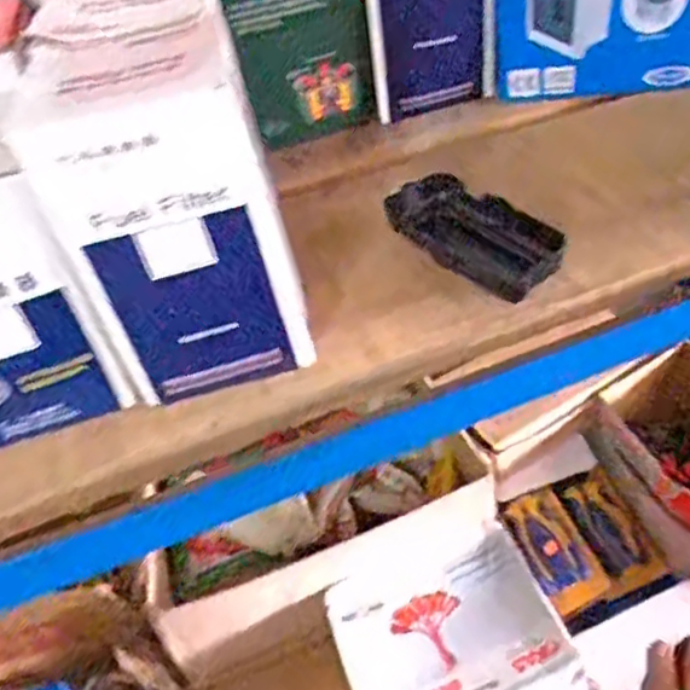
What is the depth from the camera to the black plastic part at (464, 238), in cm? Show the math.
Edge pixels: (398, 189), (551, 276)
True size parallel to the image plane ≈ 10.1 cm
Size in the image = √((551 − 398)² + (276 − 189)²) = 176 px
Focal length ≈ 760 px
Depth = focal length × true size / size in the image = 760 × 10.1 / 176 = 43.6 cm
